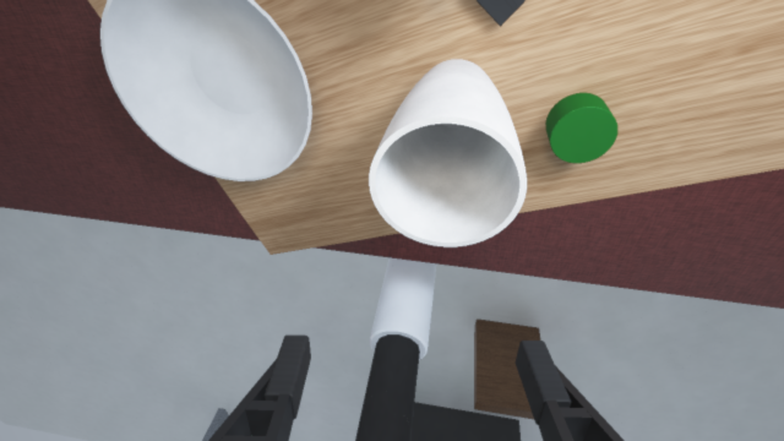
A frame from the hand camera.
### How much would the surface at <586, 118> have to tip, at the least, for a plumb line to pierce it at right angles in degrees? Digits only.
0

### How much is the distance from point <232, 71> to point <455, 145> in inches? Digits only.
8.9

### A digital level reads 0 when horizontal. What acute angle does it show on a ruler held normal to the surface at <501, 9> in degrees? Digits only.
90

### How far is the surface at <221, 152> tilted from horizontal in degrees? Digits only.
48

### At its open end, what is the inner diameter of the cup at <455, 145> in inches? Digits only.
3.5

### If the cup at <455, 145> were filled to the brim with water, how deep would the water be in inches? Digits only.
5.9

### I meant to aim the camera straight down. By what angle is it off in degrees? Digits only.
40

